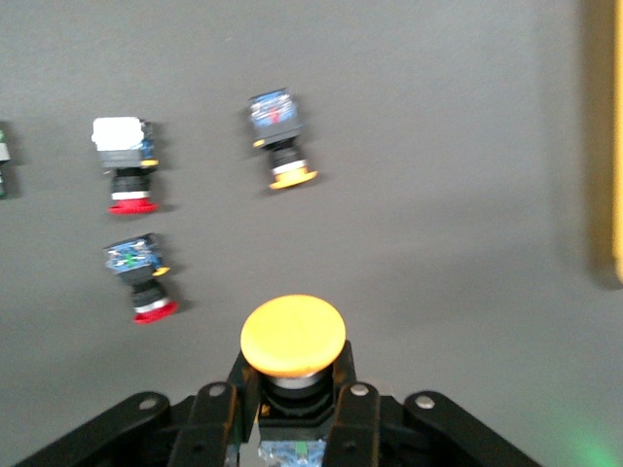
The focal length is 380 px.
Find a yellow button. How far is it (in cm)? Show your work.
Location: (293, 336)
Opposite edges: (240, 336), (345, 336)
Size in the image = 345 - 240 = 105 px
Actual size ≈ 3.8 cm
Depth = focal length × actual size / size in the image = 380 × 3.8 / 105 = 13.8 cm
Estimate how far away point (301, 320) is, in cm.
14.0
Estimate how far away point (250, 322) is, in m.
0.140
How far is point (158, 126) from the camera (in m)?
0.325
